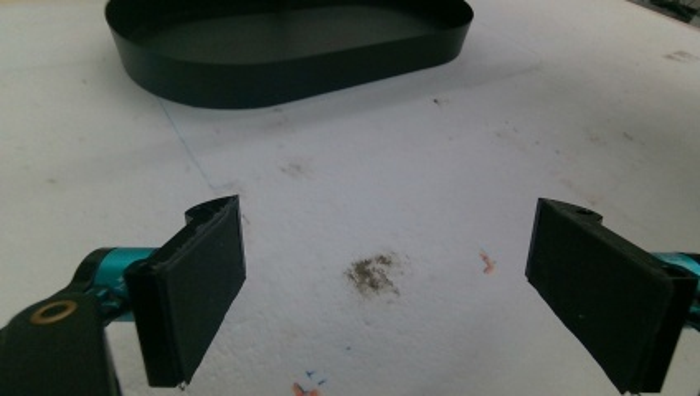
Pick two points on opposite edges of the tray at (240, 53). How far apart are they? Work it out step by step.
Real size ≈ 25.2 cm
Opposite edges: (119, 54), (458, 54)
Size in pixels = 458 − 119 = 339 px
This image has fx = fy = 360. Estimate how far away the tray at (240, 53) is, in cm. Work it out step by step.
Distance from the camera = focal length × real size / size in pixels = 360 × 25.2 / 339 = 26.8 cm
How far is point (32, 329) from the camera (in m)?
0.055
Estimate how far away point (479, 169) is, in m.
0.216
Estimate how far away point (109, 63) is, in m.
0.241
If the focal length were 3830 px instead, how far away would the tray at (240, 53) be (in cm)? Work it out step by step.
Distance from the camera = focal length × real size / size in pixels = 3830 × 25.2 / 339 = 284.7 cm
